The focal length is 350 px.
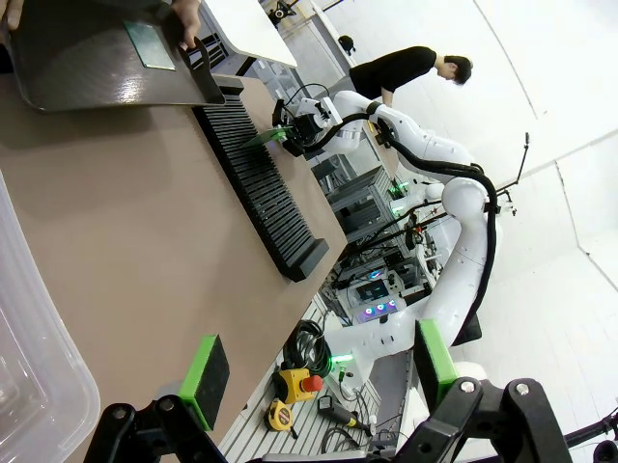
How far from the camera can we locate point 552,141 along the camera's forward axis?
11.036ft

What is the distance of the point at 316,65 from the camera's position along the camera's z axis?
141.43 inches

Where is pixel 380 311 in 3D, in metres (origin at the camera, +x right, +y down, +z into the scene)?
(0.617, 0.638, 2.912)

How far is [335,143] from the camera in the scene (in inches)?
37.28

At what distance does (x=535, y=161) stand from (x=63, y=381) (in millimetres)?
4548

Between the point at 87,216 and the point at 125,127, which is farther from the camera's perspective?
the point at 125,127

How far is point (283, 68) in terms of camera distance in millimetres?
3420

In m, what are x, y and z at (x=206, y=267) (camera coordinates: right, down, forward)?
(-0.165, 0.050, 0.545)

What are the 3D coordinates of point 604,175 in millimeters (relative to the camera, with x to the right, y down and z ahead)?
(3696, -769, 3199)

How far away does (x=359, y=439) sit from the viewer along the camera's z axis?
960 mm

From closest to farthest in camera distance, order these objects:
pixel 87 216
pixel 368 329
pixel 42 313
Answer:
pixel 42 313 < pixel 87 216 < pixel 368 329

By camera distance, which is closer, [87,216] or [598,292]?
[87,216]

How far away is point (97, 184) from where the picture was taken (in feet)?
1.359

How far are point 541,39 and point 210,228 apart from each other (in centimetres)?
431.1

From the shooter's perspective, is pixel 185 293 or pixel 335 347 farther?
pixel 335 347

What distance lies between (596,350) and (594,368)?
0.222 meters

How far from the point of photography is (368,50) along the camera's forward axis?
12.211 ft

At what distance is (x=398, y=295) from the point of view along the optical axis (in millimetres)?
2868

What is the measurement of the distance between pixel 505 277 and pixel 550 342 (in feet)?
4.745

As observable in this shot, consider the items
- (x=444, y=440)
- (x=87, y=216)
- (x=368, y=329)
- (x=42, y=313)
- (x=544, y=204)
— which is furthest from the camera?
(x=544, y=204)

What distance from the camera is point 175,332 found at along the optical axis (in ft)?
1.457

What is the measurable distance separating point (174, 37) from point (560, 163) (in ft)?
14.356

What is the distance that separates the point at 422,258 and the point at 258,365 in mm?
2236
